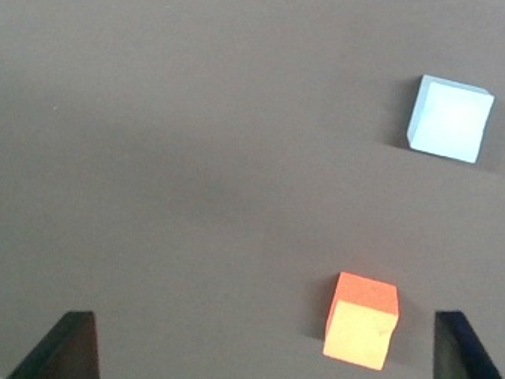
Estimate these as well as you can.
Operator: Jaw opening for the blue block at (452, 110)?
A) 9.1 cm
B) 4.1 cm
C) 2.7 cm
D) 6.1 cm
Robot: D)
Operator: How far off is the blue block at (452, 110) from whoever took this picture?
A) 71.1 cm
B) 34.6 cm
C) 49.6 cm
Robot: C)
